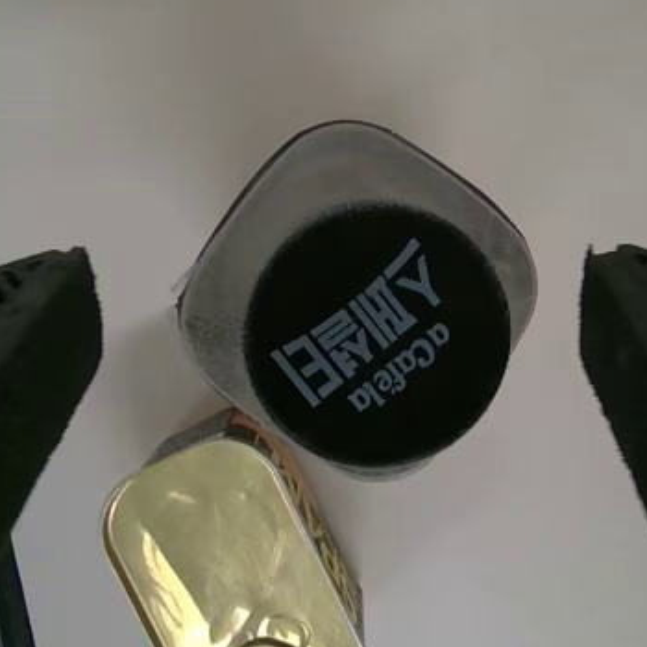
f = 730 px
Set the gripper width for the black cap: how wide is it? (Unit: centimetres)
3.8 cm
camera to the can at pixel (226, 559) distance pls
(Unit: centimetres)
21.5 cm
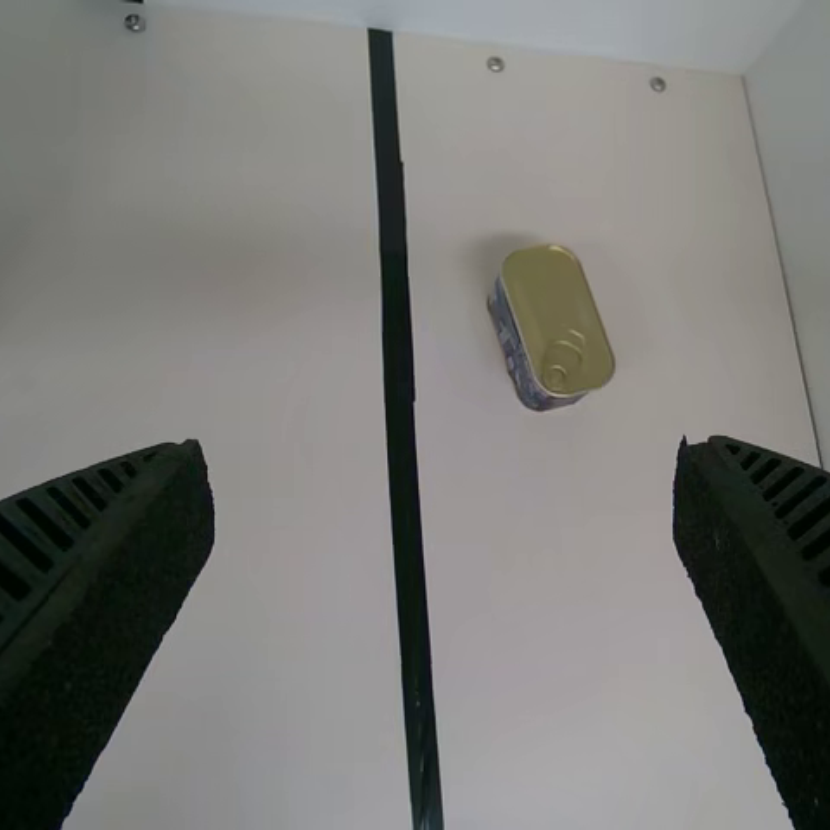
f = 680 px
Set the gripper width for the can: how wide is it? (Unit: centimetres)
6.6 cm
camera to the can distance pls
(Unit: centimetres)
42.7 cm
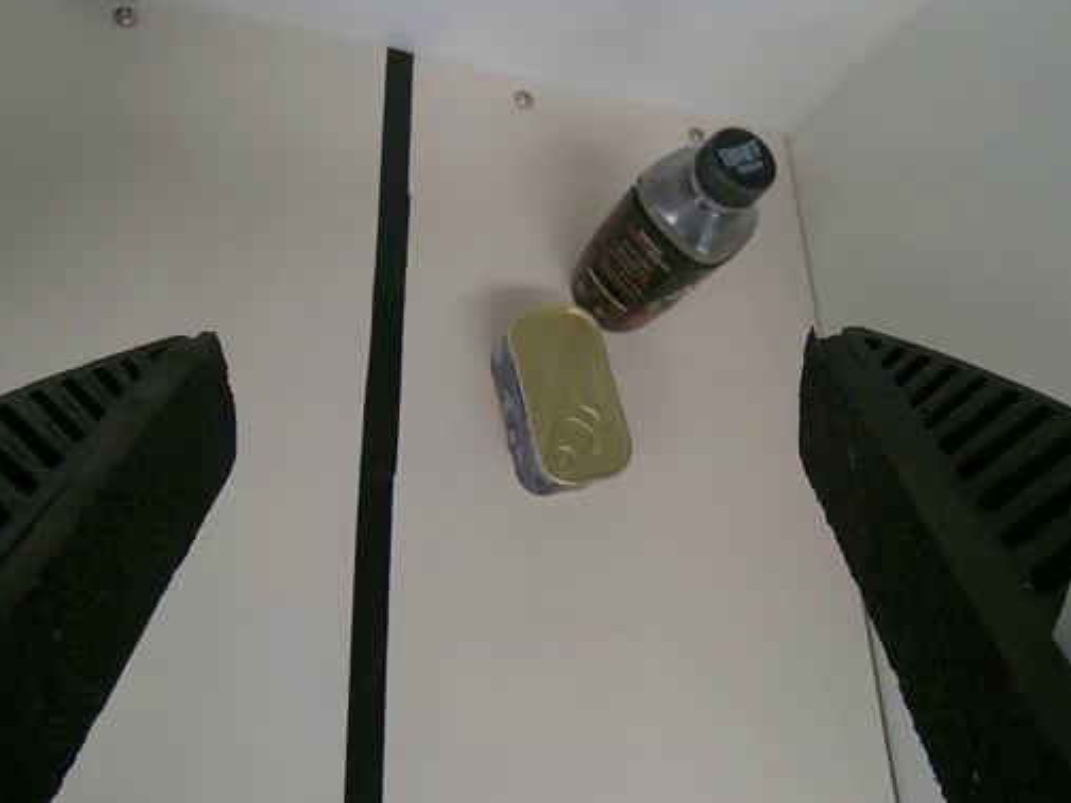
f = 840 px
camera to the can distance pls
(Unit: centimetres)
45.2 cm
